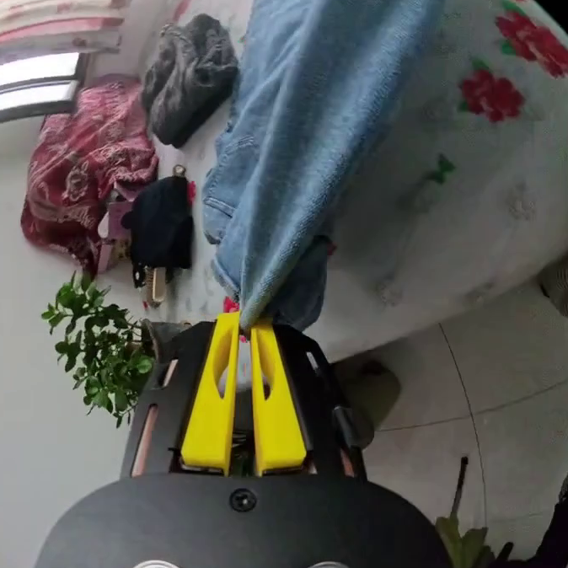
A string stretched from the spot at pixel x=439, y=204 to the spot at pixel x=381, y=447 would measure 146 centimetres.
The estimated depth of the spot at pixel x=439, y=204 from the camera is 23 centimetres.
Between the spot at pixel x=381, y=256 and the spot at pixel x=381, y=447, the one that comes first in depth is the spot at pixel x=381, y=256.
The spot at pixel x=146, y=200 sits 70 centimetres from the camera.
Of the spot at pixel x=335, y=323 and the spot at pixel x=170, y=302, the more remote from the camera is the spot at pixel x=170, y=302.
